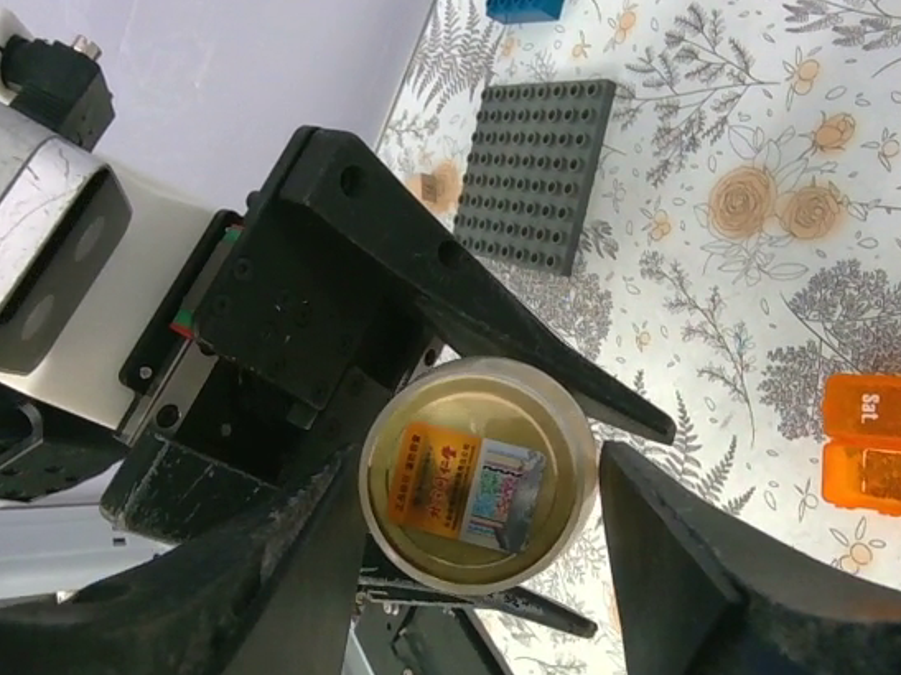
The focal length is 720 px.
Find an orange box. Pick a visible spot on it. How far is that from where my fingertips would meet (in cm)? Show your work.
Where the fingertips would meet: pixel (483, 454), depth ≈ 14.9 cm
Orange box: pixel (880, 407), depth ≈ 30.0 cm
Forward = object depth - fingertip depth = 30.0 - 14.9 = 15.1 cm
Right of the fingertips ≈ 16.7 cm
Down from the fingertips ≈ -0.1 cm
Total distance = √(forward² + right² + down²) = √(15.1² + 16.7² + (-0.1)²) = 22.5 cm
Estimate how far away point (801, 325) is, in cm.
35.3
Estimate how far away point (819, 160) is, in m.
0.352
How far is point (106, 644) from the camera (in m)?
0.049
